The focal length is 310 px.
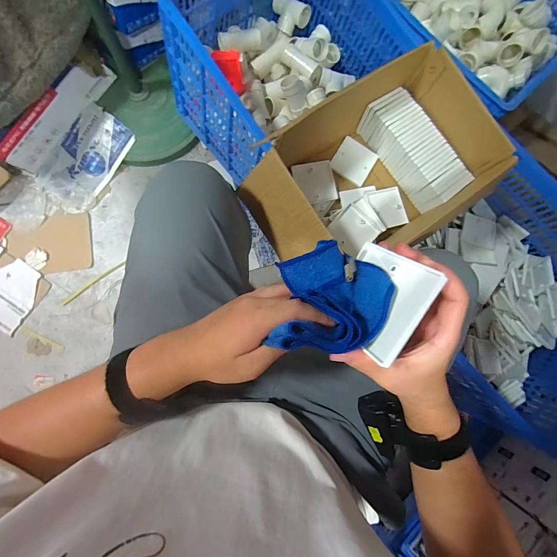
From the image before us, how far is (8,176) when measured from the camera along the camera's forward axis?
954 mm

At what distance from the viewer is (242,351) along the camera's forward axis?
262 mm

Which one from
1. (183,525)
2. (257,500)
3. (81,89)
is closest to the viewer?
(183,525)

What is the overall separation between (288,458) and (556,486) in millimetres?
722

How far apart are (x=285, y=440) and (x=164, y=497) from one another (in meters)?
0.14

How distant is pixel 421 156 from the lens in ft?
2.00

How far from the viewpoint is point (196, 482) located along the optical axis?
0.27 meters

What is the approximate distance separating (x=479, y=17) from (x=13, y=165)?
53.30 inches

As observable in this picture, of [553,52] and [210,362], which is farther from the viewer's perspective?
[553,52]

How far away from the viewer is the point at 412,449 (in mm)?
317

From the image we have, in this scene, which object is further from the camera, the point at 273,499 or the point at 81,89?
the point at 81,89

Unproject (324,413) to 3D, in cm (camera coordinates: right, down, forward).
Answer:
(5.9, 17.3, 40.0)

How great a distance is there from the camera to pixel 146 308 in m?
0.40

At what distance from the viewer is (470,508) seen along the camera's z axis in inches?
11.52

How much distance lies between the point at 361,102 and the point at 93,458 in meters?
0.68

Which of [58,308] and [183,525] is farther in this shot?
[58,308]

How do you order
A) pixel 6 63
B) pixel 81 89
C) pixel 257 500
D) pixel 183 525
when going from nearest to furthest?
1. pixel 183 525
2. pixel 257 500
3. pixel 6 63
4. pixel 81 89

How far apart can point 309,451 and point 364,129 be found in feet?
2.02

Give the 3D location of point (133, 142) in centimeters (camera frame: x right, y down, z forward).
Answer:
(-46.7, -43.9, 100.9)

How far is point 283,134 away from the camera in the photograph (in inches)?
19.18

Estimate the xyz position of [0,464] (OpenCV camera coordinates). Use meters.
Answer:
(-0.222, 0.149, 0.250)

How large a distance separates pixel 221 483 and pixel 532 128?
1395mm

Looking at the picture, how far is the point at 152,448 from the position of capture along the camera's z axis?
0.970 feet
